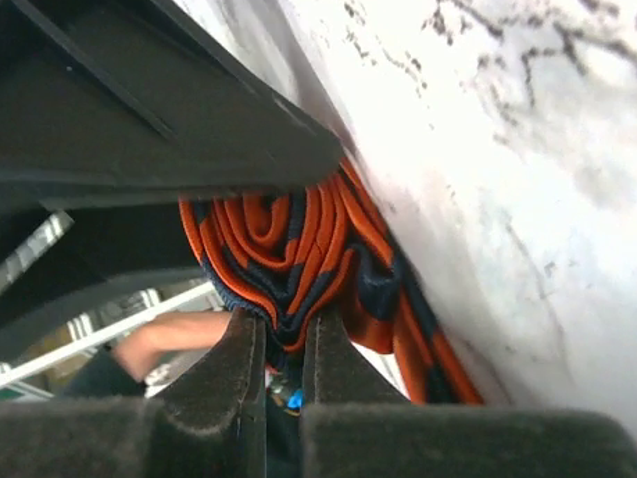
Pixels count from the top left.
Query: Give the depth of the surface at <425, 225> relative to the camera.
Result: It's 10.3 cm away.
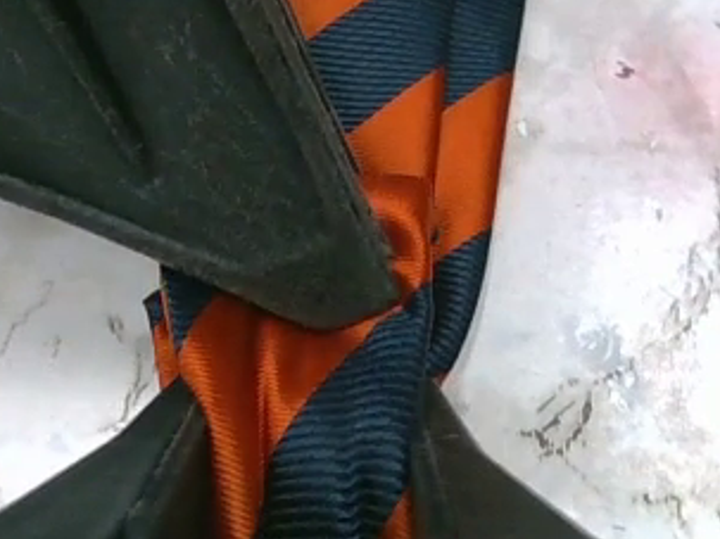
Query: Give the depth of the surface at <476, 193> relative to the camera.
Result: It's 16.4 cm away.
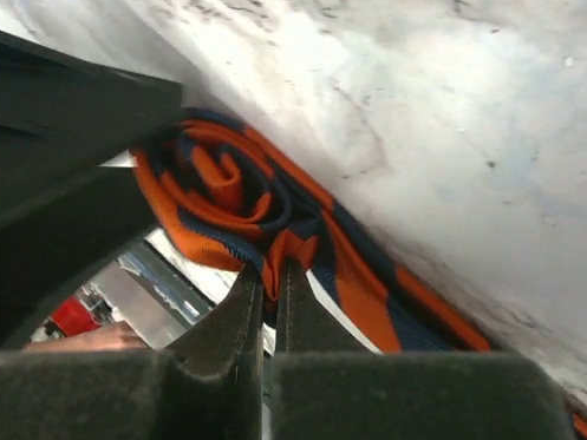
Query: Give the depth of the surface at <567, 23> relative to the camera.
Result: It's 6.5 cm away.
